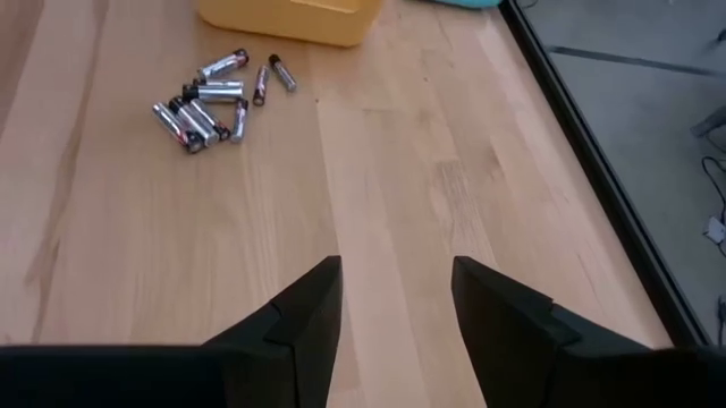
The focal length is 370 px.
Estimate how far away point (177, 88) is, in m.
0.324
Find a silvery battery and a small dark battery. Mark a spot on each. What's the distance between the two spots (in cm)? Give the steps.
Silvery battery: at (235, 60), depth ~ 34.7 cm
Small dark battery: at (263, 74), depth ~ 35.1 cm
Offset across the image ~ 2.8 cm
Depth offset = 35.1 - 34.7 = 0.4 cm
Straight-line distance = sqrt(offset across the image**2 + depth offset**2) = sqrt(2.8**2 + 0.4**2) = 2.8 cm
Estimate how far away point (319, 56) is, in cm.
39.2
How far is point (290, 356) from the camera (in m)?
0.057
